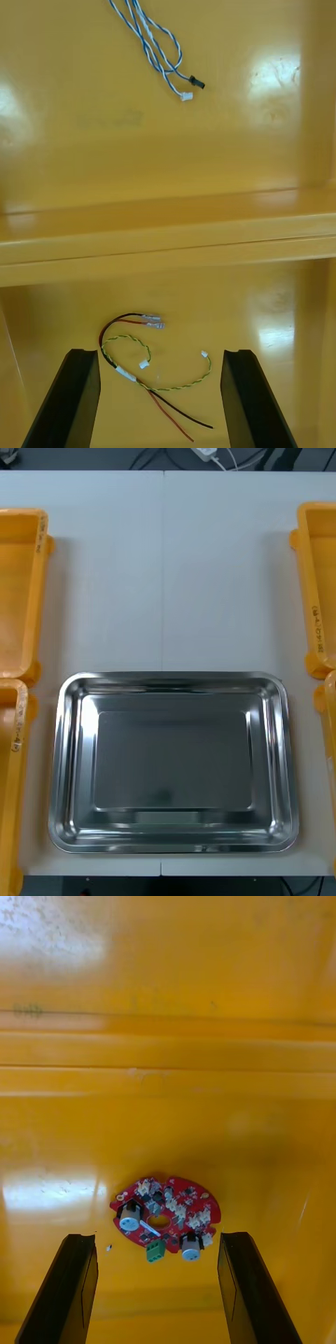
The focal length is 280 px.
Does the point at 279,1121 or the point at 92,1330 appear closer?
the point at 279,1121

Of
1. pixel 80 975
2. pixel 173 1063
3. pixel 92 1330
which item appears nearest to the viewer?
pixel 173 1063

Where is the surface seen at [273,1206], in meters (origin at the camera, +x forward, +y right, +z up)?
(0.250, 0.103, -0.085)

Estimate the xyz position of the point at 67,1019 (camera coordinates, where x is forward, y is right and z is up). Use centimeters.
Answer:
(17.6, -6.0, 6.0)

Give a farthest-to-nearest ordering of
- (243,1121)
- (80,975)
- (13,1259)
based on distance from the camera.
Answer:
(13,1259) > (243,1121) > (80,975)

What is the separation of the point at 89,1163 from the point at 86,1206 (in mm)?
43

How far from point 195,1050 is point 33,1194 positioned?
18.5cm

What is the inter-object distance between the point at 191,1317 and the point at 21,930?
1.241 ft

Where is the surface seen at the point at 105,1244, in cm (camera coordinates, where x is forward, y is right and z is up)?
(25.2, -5.2, -12.1)

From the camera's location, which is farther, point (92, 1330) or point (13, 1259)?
point (92, 1330)

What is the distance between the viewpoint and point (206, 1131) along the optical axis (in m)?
0.215

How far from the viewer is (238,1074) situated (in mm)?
132

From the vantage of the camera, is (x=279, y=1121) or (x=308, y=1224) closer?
(x=279, y=1121)

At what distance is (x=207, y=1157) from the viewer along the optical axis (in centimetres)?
22.5

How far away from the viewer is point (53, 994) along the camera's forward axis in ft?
0.561

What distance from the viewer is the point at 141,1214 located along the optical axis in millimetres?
227

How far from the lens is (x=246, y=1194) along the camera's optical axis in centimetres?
24.2

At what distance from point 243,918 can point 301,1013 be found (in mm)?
71

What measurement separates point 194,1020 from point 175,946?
4.5 cm

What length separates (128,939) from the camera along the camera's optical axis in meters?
0.163

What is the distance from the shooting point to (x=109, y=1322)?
11.45 inches

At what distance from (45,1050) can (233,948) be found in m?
0.130

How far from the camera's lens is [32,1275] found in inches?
10.31
